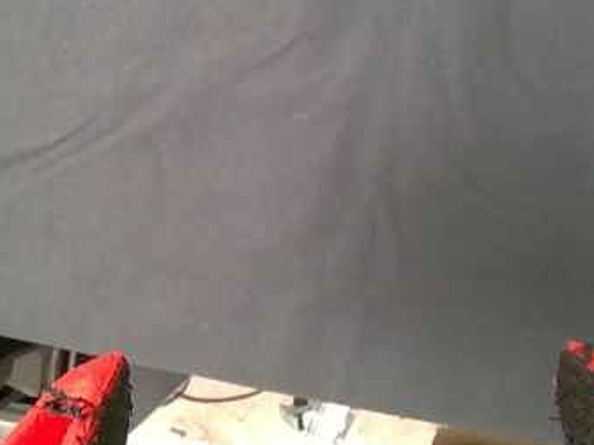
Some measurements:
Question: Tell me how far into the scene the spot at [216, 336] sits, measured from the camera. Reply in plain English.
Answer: Along the camera's viewing axis, the spot at [216, 336] is 28.1 cm out.

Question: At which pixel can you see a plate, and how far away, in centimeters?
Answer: No plate in view, so I can't say.

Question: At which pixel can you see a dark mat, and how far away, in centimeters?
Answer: [280, 37], 23.1 cm

